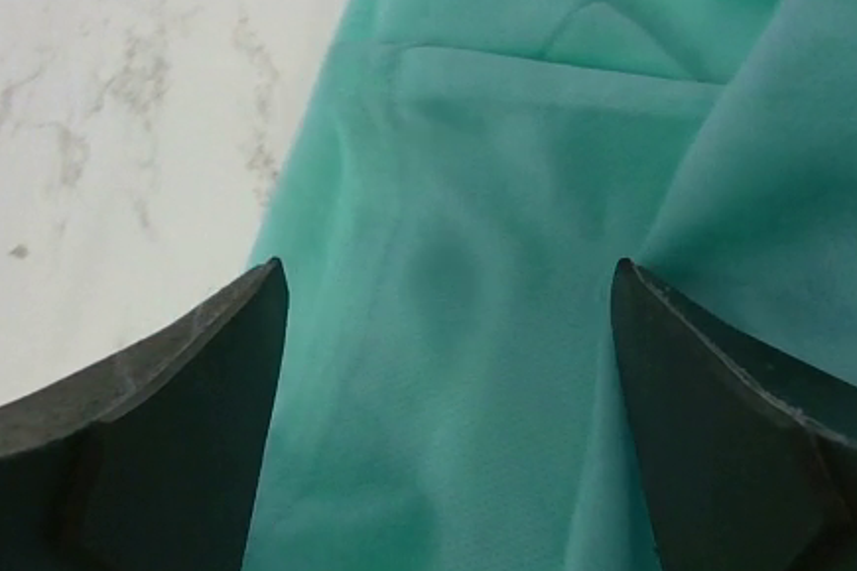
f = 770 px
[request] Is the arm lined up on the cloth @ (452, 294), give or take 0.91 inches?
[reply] Yes.
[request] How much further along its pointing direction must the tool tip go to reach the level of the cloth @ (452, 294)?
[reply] The cloth @ (452, 294): 0.2 inches.
